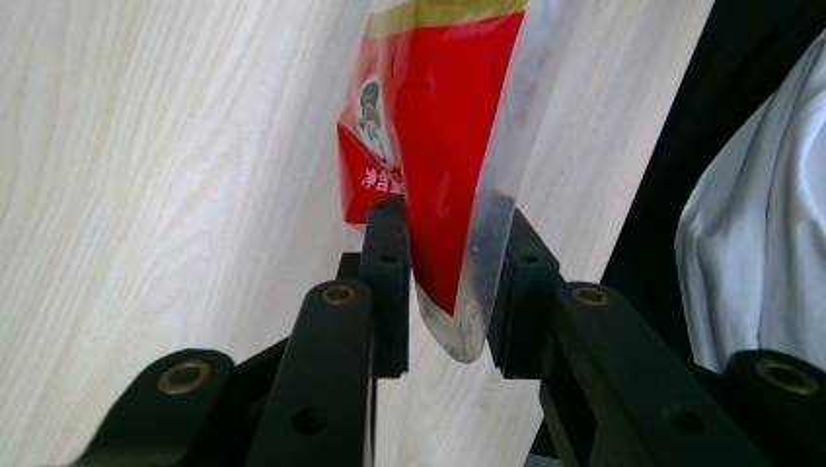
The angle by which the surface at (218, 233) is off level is 0°.
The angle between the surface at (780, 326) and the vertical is 22°.
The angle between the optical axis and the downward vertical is 1°.
